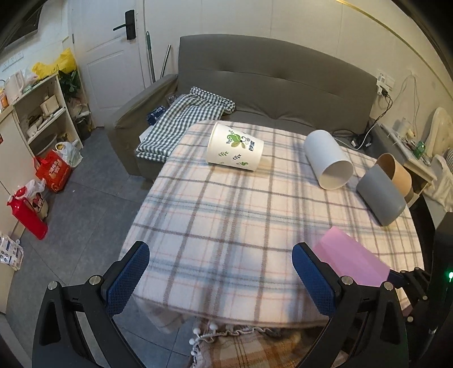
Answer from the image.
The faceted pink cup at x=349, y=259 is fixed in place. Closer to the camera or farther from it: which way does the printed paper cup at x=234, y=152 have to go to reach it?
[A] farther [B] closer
[B] closer

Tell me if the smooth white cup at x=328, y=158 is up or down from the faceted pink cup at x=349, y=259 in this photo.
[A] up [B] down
[A] up

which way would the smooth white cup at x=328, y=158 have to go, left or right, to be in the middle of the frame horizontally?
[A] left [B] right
[A] left

